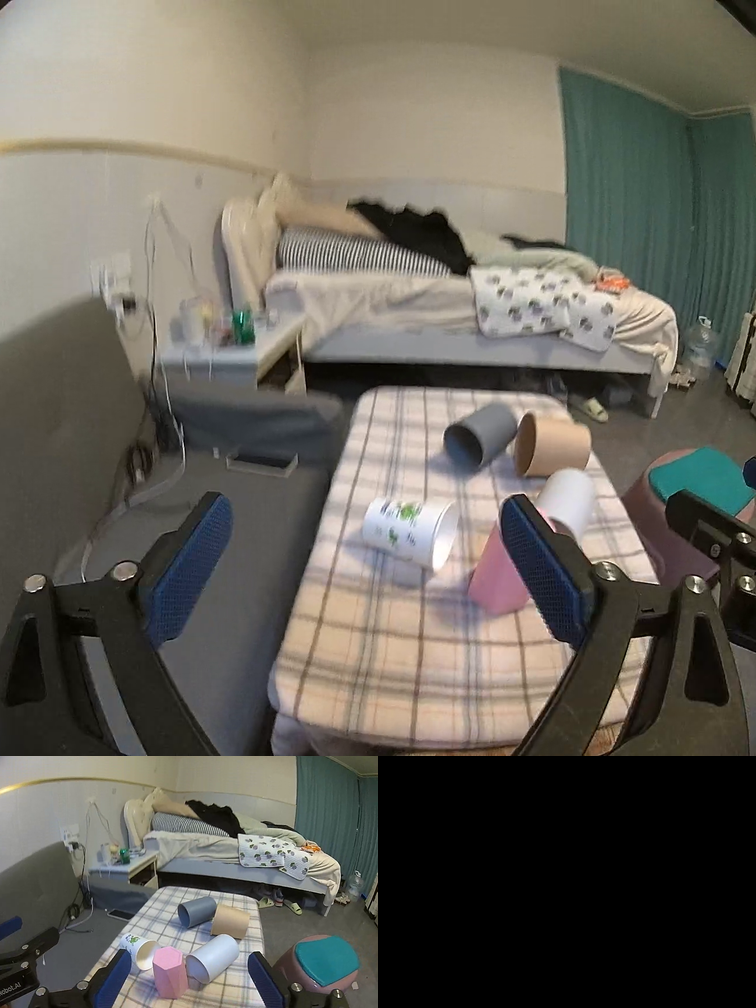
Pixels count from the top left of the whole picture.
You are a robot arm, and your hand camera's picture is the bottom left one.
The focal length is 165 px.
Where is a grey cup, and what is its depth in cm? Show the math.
Position in the image: (197, 911)
Endpoints: (194, 899), (201, 923)
Apparent size = √((201 - 194)² + (923 - 899)²) = 25 px
Physical size ≈ 7.1 cm
Distance = focal length · physical size / apparent size = 165 · 7.1 / 25 = 46.9 cm
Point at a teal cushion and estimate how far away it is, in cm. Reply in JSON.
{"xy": [324, 964], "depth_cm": 36.7}
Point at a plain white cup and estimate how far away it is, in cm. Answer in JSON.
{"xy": [212, 957], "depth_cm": 29.9}
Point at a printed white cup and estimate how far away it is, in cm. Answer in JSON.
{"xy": [139, 948], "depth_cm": 31.3}
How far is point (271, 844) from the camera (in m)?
1.241
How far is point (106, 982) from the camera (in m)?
0.074
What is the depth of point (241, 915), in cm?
39.8
